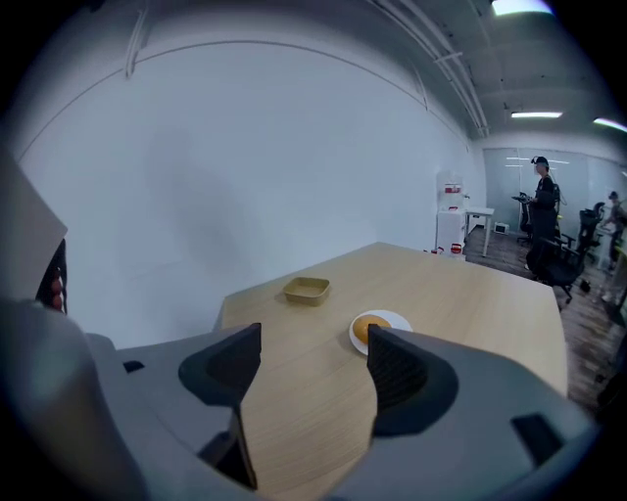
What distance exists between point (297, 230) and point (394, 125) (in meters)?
1.121

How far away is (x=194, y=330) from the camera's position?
57.6 centimetres

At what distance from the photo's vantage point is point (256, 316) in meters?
0.455

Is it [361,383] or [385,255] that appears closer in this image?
[361,383]

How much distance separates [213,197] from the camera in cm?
51.7

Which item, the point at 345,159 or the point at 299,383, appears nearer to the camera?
the point at 299,383

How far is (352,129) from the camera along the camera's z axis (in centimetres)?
71.7

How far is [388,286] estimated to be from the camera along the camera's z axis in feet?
1.607

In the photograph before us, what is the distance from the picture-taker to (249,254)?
635mm

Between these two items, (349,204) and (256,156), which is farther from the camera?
(349,204)

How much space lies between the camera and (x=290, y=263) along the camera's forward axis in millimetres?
732

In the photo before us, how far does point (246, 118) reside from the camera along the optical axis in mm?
487

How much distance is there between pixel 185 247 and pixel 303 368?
24.59 inches

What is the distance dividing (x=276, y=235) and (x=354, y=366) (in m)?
0.579

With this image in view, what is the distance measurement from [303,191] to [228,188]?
33.4 cm

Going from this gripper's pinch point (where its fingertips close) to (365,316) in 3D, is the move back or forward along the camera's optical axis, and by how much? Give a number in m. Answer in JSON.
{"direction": "forward", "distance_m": 0.227}

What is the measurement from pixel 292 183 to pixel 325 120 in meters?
0.416

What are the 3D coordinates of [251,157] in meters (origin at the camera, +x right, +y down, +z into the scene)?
(-0.265, -0.400, 0.544)

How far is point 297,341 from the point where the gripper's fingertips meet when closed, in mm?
295

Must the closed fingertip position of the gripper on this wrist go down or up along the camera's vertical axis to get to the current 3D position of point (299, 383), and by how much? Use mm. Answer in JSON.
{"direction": "down", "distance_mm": 209}

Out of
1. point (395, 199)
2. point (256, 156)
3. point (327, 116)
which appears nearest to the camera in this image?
point (256, 156)

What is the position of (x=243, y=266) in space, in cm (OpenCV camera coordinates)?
(-31.8, 7.4, 63.4)

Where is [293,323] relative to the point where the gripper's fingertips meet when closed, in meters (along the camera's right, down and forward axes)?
(-0.051, 0.160, 0.297)

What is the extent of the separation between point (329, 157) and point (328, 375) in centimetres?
87.0

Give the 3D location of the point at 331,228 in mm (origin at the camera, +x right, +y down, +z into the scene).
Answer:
(99, -119, 794)

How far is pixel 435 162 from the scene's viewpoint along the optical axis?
1.206m

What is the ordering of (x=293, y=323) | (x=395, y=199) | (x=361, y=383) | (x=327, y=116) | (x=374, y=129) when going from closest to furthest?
1. (x=361, y=383)
2. (x=293, y=323)
3. (x=327, y=116)
4. (x=374, y=129)
5. (x=395, y=199)
